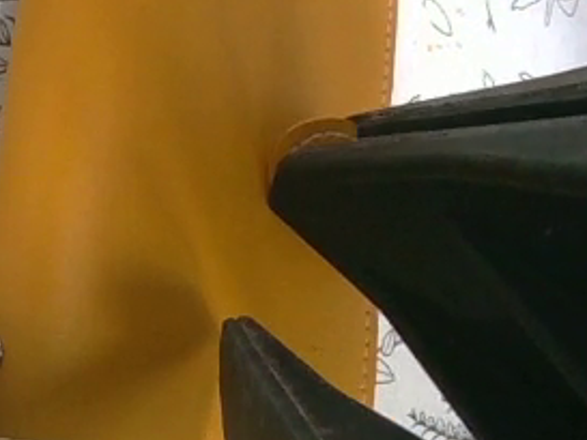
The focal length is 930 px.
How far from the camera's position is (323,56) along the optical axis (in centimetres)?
18.1

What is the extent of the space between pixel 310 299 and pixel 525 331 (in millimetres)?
51

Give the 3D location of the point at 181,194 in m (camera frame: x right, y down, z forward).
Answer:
(-0.020, -0.004, 0.159)

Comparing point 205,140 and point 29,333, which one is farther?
point 205,140

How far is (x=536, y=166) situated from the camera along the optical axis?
0.119 metres

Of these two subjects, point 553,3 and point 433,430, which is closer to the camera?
point 433,430

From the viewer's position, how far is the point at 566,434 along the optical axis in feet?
0.460

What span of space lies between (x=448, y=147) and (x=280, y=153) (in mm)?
43

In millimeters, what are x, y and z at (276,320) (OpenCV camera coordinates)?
(-4, 18, 172)

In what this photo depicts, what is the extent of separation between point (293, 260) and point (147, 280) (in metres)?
0.032

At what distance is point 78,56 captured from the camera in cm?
14.9

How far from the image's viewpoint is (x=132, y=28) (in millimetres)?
154

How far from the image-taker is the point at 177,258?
0.157 metres

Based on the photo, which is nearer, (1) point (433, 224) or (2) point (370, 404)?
(1) point (433, 224)

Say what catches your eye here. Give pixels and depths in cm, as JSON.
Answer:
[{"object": "card holder", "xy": [166, 104], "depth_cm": 15.8}]

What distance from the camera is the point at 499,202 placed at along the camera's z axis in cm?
12.8

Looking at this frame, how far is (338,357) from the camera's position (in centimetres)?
18.2
